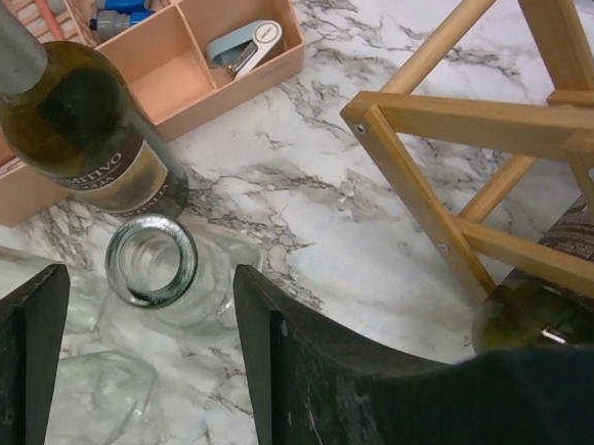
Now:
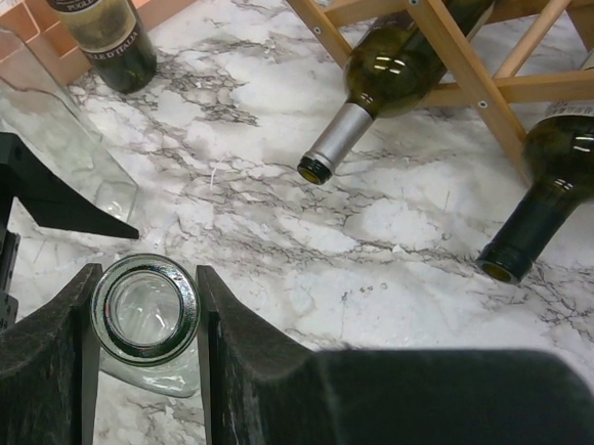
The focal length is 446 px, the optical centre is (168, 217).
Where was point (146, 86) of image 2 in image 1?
hidden
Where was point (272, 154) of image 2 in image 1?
hidden
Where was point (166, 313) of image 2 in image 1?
moved
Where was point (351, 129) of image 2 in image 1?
hidden
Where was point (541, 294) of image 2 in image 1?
out of view
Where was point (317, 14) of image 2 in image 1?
[451, 236]
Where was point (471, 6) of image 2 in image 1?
out of view
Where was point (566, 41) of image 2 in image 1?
out of view
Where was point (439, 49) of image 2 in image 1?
out of view
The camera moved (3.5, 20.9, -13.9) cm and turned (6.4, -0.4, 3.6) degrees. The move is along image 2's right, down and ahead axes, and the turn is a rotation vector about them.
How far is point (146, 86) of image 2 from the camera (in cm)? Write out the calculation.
Match in image 1: hidden, so can't triangulate
Estimated depth ~ 54.2 cm
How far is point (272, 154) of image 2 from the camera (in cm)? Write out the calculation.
Match in image 1: hidden, so can't triangulate
Estimated depth ~ 47.1 cm
